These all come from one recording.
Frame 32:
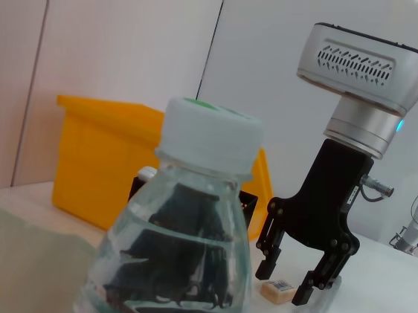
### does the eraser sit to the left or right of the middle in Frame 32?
right

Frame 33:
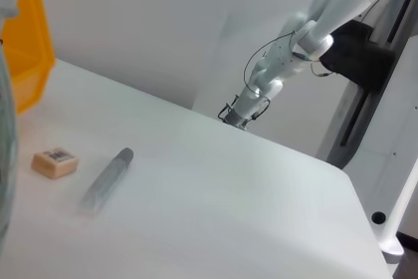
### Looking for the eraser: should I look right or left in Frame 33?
left

